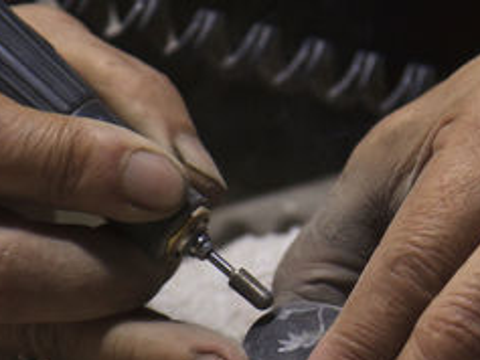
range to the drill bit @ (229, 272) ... 33.4 centimetres
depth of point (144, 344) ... 33.4 centimetres
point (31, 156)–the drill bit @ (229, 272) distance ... 4.9 centimetres
